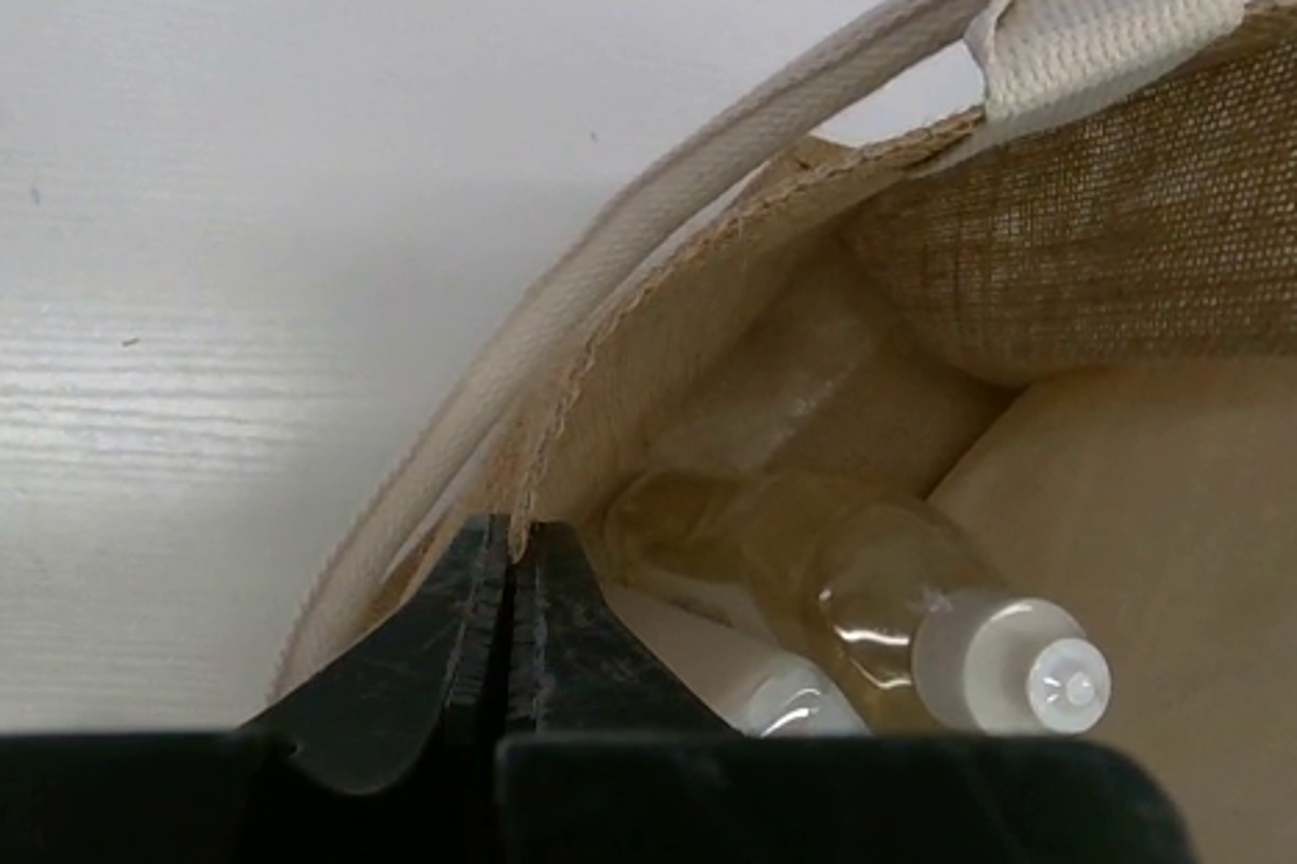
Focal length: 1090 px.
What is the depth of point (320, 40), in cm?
35.5
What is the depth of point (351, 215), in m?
0.36
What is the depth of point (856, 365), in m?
0.35
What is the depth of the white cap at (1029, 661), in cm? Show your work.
Actual size ~ 3.5 cm
Endpoints: (915, 661), (1106, 661)
Apparent size = 1106 - 915 = 191 px
Distance = focal length * actual size / apparent size = 1090 * 3.5 / 191 = 20.0 cm
